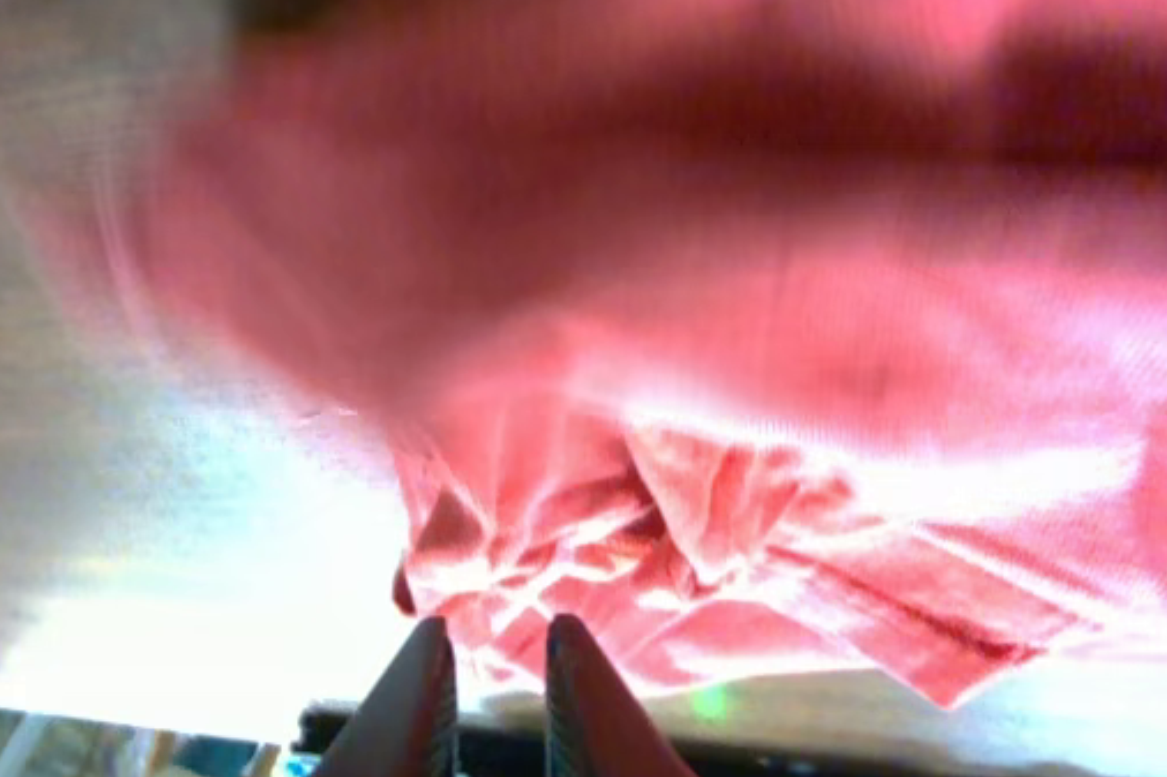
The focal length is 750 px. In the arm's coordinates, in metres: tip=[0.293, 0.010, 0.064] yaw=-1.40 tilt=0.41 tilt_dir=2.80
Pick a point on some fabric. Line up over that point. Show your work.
Fabric: pixel (476, 247)
Spot straight below the gripper: (585, 293)
Error right in the image ≈ -0.021 m
Error up in the image ≈ 0.009 m
Image right, in the arm's axes = (cos(yaw), sin(yaw)) = (cos(-1.40), sin(-1.40)) = (0.170, -0.985)
Image up, in the arm's axes = (-sin(yaw), cos(yaw)) = (0.985, 0.170)
Move = error right × image right + error up × image up = -0.021 × (0.170, -0.985) + 0.009 × (0.985, 0.170) = (0.005, 0.022) m
New position = tip + move = (0.293, 0.010) + (0.005, 0.022) = (0.298, 0.032) m
Distance to move = √(0.005² + 0.022²) = 0.023 m
Lined up already (within 0.02 m)? 0.023 ≥ 0.02, so no
